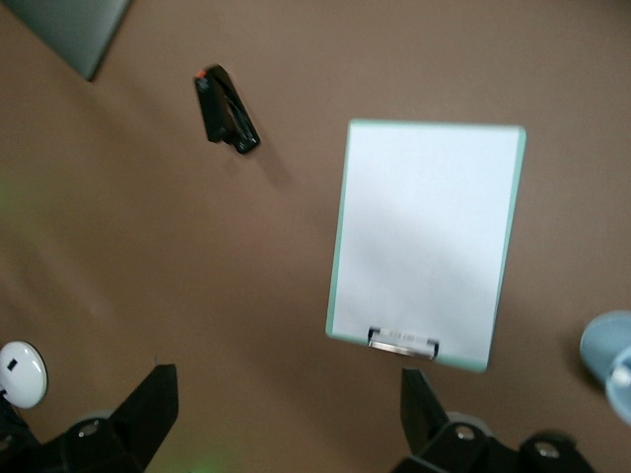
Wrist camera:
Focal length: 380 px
Input: Tell me the distance between the camera and the point at (25, 37). Reply in plain English.
Output: It's roughly 73 centimetres from the lens.
Input: Is the point at (476, 403) less than 100 centimetres away from where the picture was taken?
Output: yes
Input: Can you see whether the point at (104, 428) or the point at (399, 225) is farther from the camera? Reply in plain English.
Output: The more distant is the point at (399, 225).
